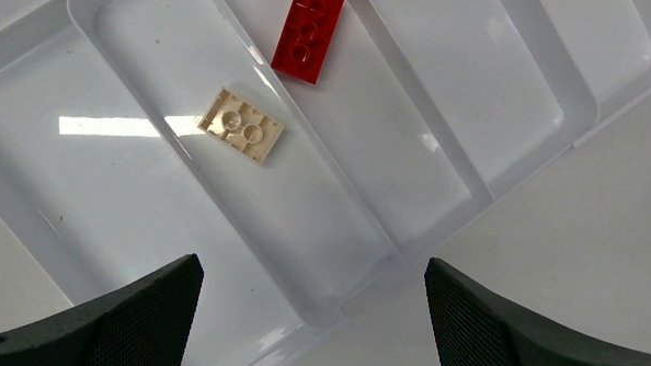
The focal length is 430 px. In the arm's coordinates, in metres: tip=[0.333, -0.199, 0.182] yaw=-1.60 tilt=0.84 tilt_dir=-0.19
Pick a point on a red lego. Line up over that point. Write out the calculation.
Red lego: pixel (308, 30)
Spot straight below the gripper: (283, 224)
Gap right in the picture ~ 0.015 m
Gap up in the picture ~ 0.131 m
Picture right, in the arm's axes = (cos(yaw), sin(yaw)) = (cos(-1.60), sin(-1.60)) = (-0.029, -1.000)
Picture up, in the arm's axes = (-sin(yaw), cos(yaw)) = (1.000, -0.029)
Move = gap right * picture right + gap up * picture up = 0.015 * (-0.029, -1.000) + 0.131 * (1.000, -0.029) = (0.131, -0.019) m
Target = tip + move = (0.333, -0.199) + (0.131, -0.019) = (0.464, -0.218) m
Length of the move = sqrt(0.131**2 + (-0.019)**2) = 0.132 m
Lined up before the move (within 0.02 m)? 0.132 >= 0.02, so no
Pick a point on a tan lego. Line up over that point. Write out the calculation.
Tan lego: pixel (240, 125)
Spot straight below the gripper: (283, 224)
Gap right in the picture ~ -0.029 m
Gap up in the picture ~ 0.068 m
Picture right, in the arm's axes = (cos(yaw), sin(yaw)) = (cos(-1.60), sin(-1.60)) = (-0.029, -1.000)
Picture up, in the arm's axes = (-sin(yaw), cos(yaw)) = (1.000, -0.029)
Move = gap right * picture right + gap up * picture up = -0.029 * (-0.029, -1.000) + 0.068 * (1.000, -0.029) = (0.069, 0.027) m
Target = tip + move = (0.333, -0.199) + (0.069, 0.027) = (0.402, -0.172) m
Length of the move = sqrt(0.069**2 + 0.027**2) = 0.074 m
Lined up before the move (within 0.02 m)? 0.074 >= 0.02, so no
